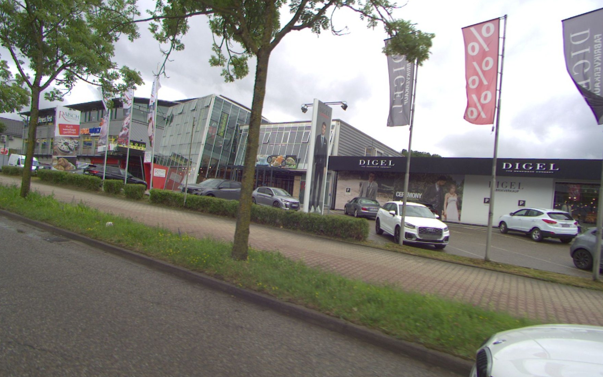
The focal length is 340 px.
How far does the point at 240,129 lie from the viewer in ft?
126

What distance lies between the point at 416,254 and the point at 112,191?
692 inches

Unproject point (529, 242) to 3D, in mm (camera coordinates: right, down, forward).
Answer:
(11621, 2660, 16833)

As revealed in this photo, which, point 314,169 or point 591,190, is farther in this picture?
point 591,190

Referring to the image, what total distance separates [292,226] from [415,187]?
595 inches

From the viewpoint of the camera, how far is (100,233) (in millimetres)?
8005

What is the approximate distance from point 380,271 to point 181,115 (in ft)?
126

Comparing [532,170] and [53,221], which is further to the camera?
[532,170]

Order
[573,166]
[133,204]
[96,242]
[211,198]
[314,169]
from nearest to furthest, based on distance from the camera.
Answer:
1. [96,242]
2. [314,169]
3. [211,198]
4. [133,204]
5. [573,166]

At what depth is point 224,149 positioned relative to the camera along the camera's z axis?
37117mm

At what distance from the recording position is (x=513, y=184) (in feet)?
70.9

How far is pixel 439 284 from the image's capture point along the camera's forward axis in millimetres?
6865

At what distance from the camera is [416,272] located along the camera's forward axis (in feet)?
25.6

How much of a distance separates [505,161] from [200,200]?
59.5 ft

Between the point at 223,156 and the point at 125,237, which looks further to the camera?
the point at 223,156

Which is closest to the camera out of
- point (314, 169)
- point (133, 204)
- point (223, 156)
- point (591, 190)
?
point (314, 169)

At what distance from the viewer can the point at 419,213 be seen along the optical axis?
13968 millimetres

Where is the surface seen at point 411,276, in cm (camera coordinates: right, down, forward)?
(243, 186, 731)

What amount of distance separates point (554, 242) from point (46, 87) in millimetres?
23556

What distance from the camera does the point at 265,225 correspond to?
13.7 meters

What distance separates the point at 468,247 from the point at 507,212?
10.9 metres

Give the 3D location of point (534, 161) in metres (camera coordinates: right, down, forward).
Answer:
(13.83, -1.56, 19.84)

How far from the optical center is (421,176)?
82.0 ft
